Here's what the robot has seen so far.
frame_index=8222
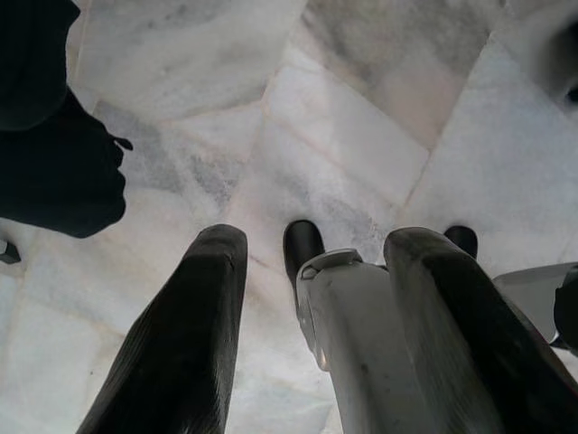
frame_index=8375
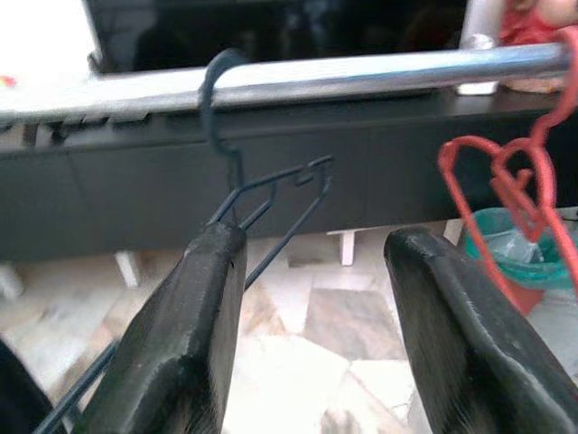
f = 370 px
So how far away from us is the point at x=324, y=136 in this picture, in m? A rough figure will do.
0.87 m
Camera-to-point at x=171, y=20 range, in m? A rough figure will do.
0.93 m
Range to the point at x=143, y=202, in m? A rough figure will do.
0.93 m
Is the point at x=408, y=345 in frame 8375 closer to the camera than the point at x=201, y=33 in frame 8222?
yes
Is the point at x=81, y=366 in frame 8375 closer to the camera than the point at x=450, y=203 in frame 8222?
no
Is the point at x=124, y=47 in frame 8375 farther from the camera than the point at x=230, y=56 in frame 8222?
yes
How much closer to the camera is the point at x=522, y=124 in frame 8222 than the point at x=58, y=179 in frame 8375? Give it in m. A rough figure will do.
0.22 m
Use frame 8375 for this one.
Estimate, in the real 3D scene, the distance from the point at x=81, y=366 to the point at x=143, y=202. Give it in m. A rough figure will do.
0.46 m
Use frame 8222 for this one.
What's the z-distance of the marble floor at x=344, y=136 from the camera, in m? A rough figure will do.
0.63 m
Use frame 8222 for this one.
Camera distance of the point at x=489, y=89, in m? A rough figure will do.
0.64 m
